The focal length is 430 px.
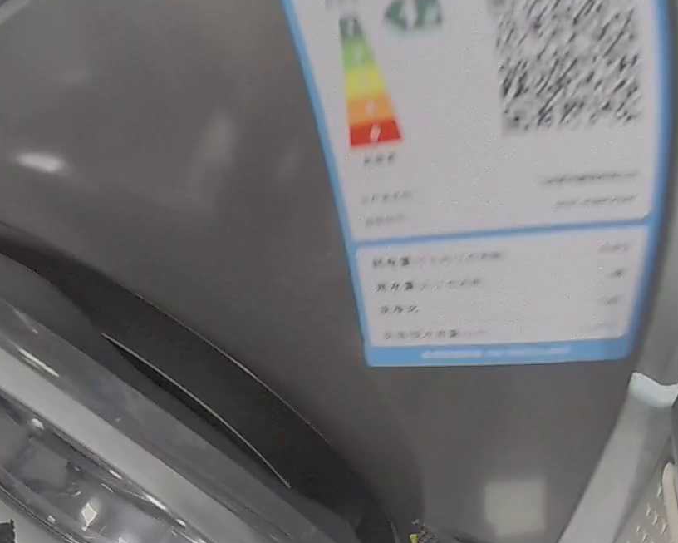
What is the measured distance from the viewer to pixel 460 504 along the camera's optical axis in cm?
14.5

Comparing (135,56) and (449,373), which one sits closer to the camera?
(135,56)

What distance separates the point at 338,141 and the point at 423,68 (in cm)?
2.1

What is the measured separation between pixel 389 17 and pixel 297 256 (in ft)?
0.18

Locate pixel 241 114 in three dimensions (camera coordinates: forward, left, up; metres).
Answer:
(0.084, 0.018, 0.032)

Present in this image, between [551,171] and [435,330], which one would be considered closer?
[551,171]

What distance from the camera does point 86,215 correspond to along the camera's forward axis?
10.4 cm

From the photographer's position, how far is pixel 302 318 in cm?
11.1

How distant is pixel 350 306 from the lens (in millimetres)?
106

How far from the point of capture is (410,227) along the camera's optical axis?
0.09m

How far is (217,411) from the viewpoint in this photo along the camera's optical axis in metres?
0.12

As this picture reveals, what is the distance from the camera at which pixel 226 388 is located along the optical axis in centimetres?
12.2

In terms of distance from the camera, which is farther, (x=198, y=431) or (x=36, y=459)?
(x=36, y=459)

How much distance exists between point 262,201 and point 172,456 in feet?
0.21

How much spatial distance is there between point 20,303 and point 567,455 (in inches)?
6.32

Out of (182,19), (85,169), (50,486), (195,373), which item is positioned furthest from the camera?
(50,486)

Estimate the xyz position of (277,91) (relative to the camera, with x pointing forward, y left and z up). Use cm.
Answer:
(8.1, 1.1, 3.5)

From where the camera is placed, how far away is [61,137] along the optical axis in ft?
0.30

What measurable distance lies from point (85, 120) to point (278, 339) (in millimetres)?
75

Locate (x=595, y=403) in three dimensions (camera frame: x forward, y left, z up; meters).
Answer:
(0.109, -0.070, -0.033)

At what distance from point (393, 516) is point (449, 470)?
0.135ft

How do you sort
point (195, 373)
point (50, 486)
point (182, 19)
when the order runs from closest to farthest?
point (182, 19) < point (195, 373) < point (50, 486)

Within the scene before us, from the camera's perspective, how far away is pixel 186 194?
3.80 inches
